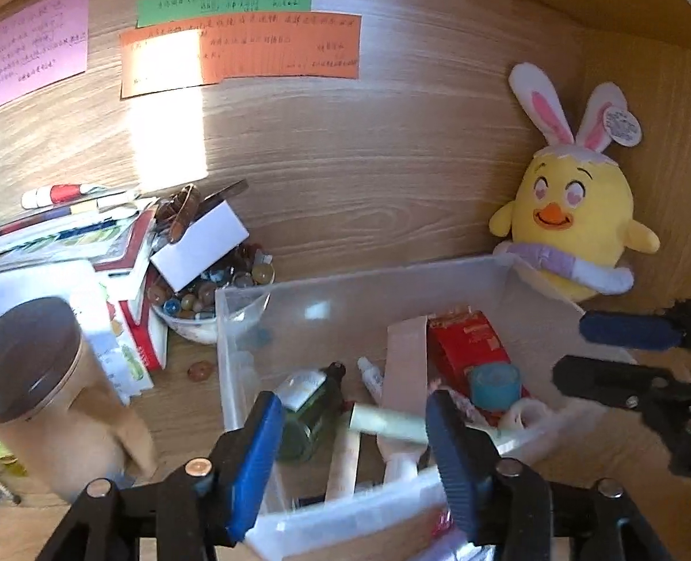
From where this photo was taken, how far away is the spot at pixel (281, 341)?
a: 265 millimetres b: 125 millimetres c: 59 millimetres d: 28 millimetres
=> a
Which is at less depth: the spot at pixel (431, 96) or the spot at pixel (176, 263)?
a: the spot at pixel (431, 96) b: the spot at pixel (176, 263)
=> b
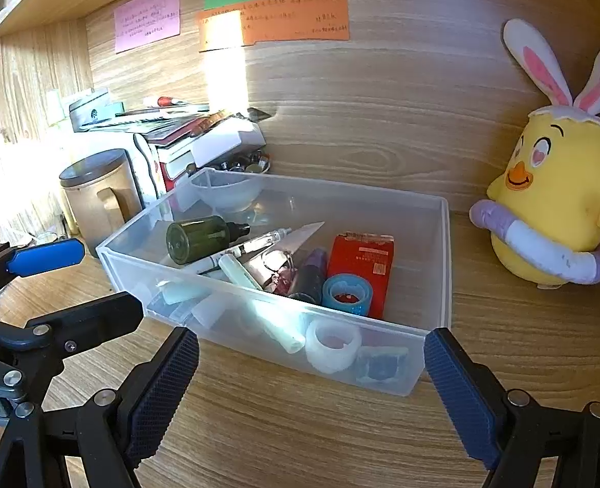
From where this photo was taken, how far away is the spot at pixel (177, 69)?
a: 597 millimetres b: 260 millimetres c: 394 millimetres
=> c
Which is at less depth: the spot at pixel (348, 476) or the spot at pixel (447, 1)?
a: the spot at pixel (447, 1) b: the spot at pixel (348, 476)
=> b
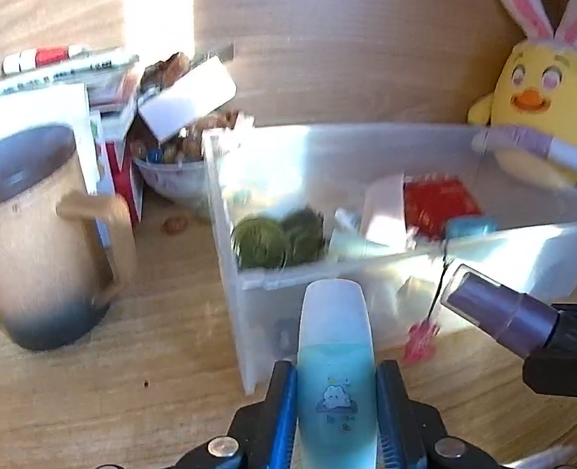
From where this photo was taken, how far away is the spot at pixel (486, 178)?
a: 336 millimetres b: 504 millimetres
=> a
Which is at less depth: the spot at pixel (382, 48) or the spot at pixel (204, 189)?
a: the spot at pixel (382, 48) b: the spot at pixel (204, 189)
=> b
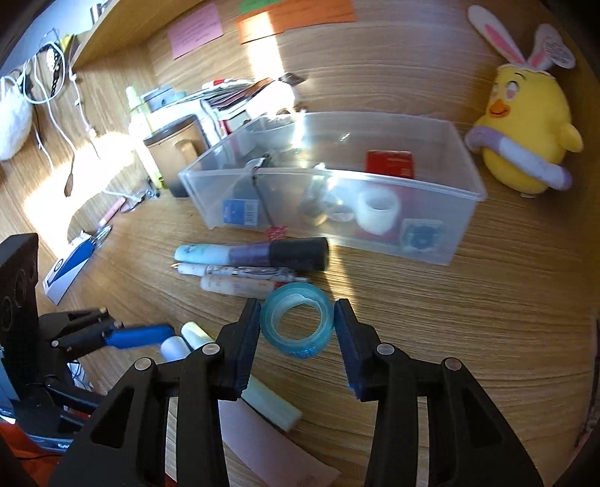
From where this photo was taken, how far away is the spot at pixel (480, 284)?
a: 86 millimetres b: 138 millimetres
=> b
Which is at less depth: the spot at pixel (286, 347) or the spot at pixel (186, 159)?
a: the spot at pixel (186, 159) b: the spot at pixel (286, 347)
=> b
